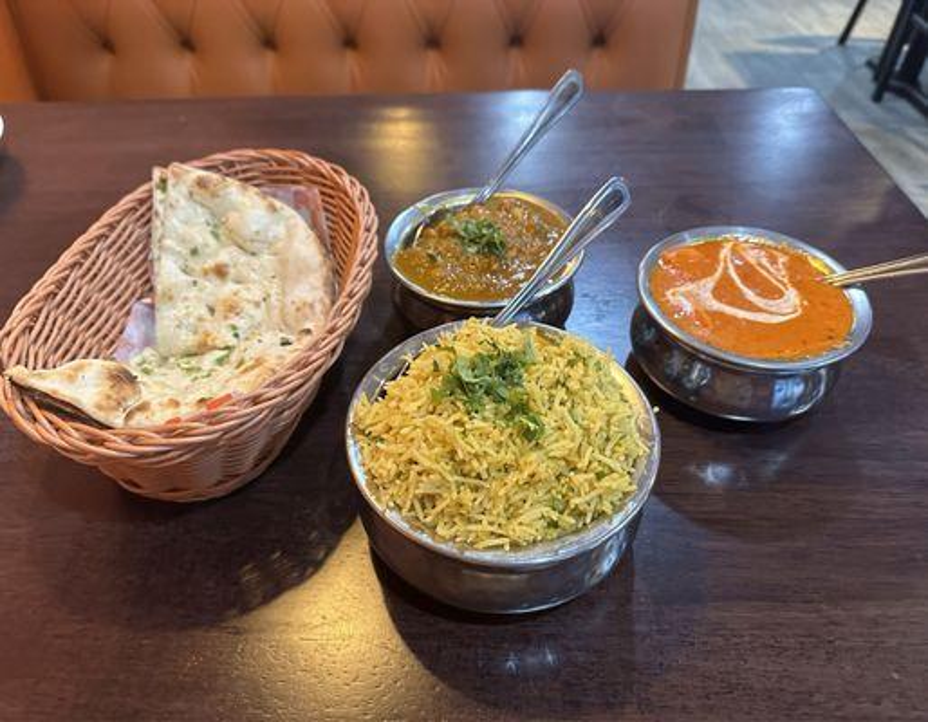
Between the metal serving spoon at pixel (519, 152) and the naan bread at pixel (204, 305), the distance is 212 millimeters.
The width across the stainless steel bowl at pixel (497, 567) works out to 129 millimeters.
To grasp the cilantro garnish at pixel (493, 387), the gripper must open about 51 millimeters.
Between the metal serving spoon at pixel (519, 152) and the cilantro garnish at pixel (493, 387), the object deeper in the scene is the metal serving spoon.
